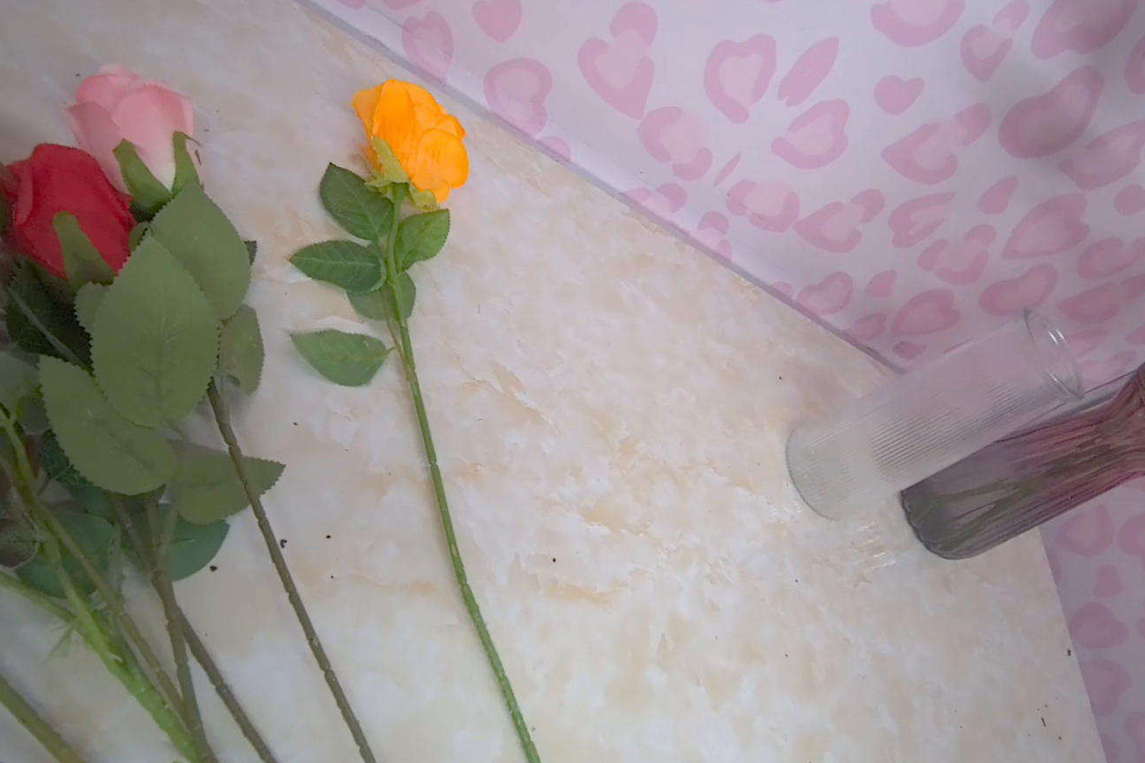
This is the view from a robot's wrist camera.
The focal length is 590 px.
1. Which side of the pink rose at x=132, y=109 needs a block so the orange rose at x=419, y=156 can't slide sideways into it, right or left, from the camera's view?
right
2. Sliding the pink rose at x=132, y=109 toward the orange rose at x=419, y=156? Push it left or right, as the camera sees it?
right
